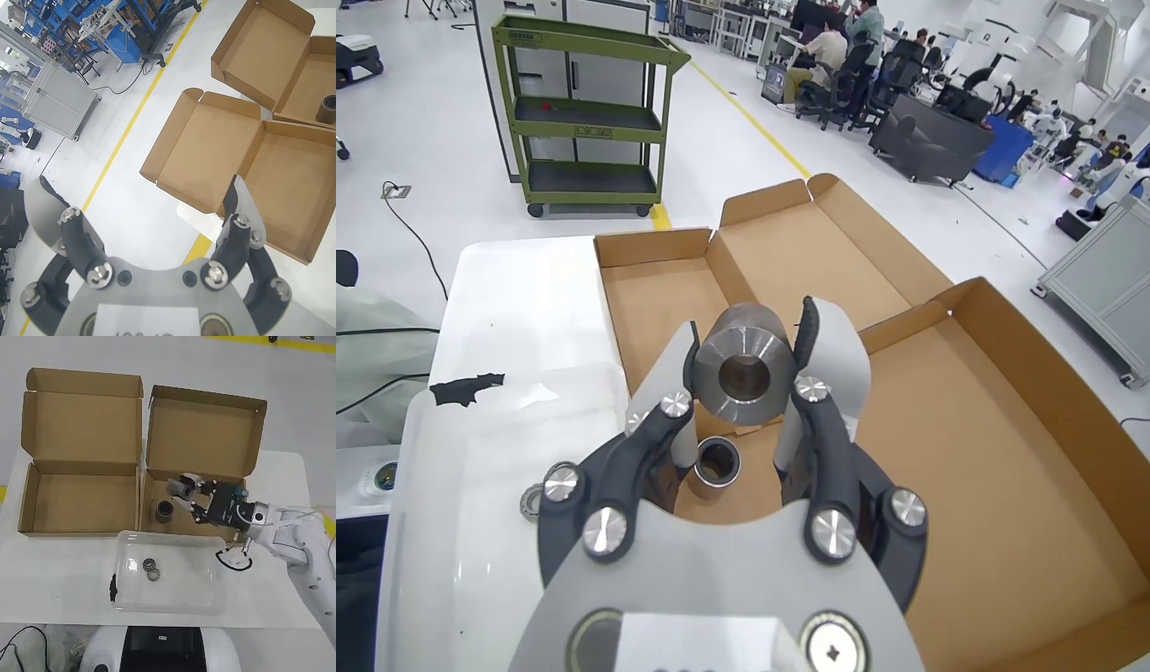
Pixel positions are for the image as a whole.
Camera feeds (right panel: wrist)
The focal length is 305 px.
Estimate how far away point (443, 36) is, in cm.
294.4
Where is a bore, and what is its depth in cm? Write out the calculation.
Pixel: (744, 374)
Endpoints: (718, 377), (769, 377)
Size in pixels = 769 − 718 = 51 px
Real size ≈ 1.9 cm
Distance = focal length × real size / size in pixels = 305 × 1.9 / 51 = 11.4 cm
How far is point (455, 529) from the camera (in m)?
0.283
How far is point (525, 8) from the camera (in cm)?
108.5
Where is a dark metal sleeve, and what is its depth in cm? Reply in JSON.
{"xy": [716, 470], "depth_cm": 32.8}
